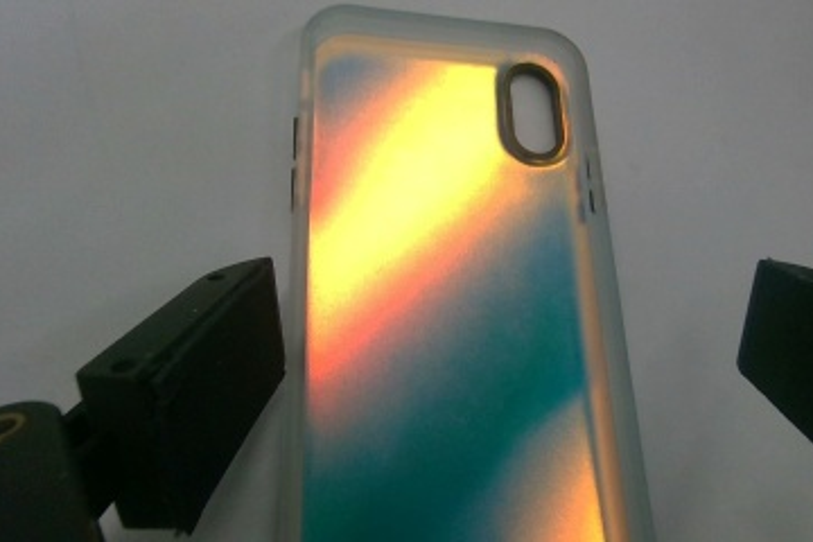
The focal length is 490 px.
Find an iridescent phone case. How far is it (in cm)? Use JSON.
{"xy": [455, 317], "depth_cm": 11.4}
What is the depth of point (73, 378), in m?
0.093
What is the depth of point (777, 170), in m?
0.152
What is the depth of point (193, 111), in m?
0.114
